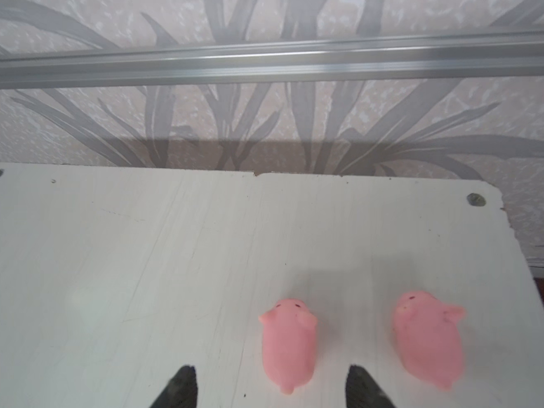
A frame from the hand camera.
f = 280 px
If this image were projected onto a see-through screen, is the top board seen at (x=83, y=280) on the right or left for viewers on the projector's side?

left

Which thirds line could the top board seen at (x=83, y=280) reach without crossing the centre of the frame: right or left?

left

